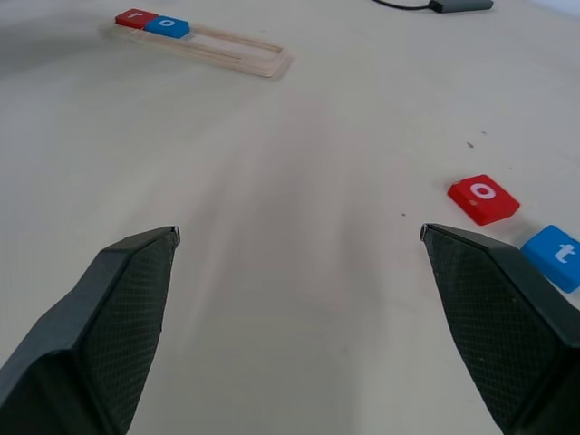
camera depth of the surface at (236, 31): 36.2 cm
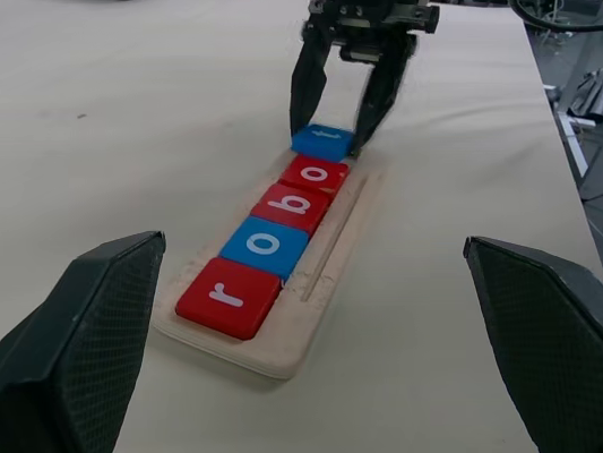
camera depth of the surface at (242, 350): 17.3 cm
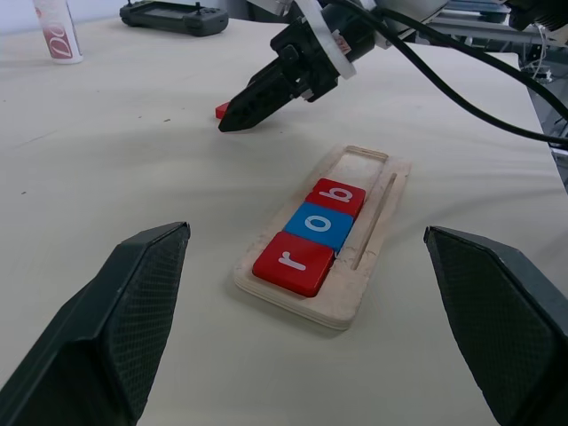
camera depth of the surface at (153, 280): 7.5 cm
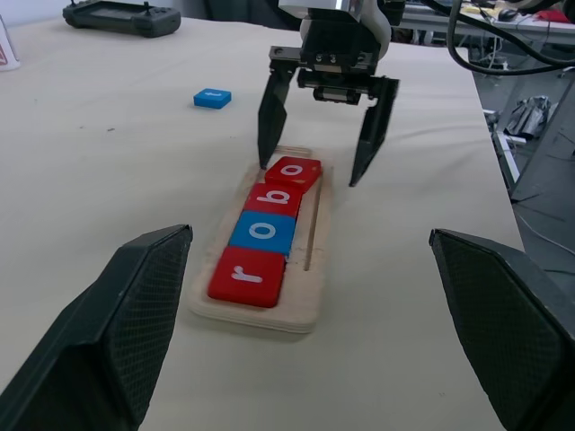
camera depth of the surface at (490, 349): 7.4 cm
